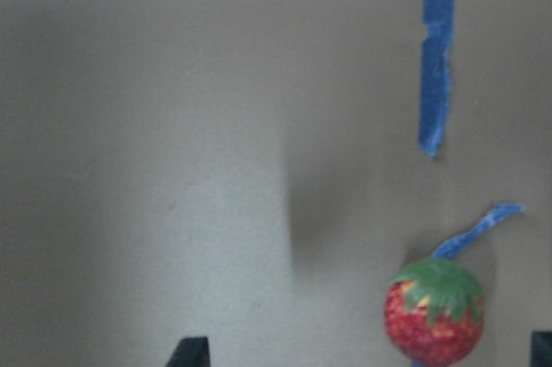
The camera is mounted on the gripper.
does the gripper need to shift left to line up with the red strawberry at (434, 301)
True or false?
False.
